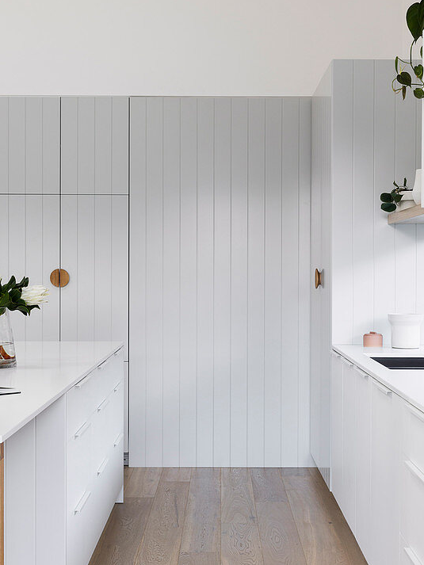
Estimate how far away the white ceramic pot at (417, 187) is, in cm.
305.1
